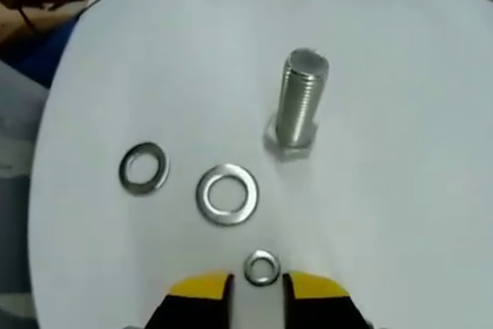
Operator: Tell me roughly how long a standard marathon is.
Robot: A standard marathon is about 42.2 kilometres long.
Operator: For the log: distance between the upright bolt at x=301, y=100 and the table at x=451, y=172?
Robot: 13.7 cm
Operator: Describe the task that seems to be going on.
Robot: The gripper seems to be picking up or sorting small metal hardware parts.
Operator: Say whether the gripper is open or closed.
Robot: The gripper is partly open, with a gap between its two fingers.
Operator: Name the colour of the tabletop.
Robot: The tabletop is white.
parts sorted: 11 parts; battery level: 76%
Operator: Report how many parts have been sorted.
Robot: 11 parts have been sorted.
